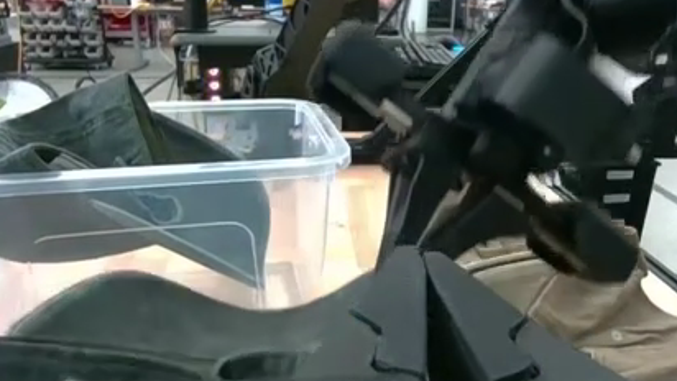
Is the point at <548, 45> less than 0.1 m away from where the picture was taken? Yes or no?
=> No
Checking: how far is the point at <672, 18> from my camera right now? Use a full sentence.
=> The scene depth at the point at <672, 18> is 0.209 m.
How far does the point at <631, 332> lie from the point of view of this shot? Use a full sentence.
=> The scene depth at the point at <631, 332> is 0.365 m.
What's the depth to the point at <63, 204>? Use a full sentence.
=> From the viewpoint of this photo, the point at <63, 204> is 0.371 m away.
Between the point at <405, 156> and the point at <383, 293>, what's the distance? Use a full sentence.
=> The distance of the point at <405, 156> from the point at <383, 293> is about 0.174 m.
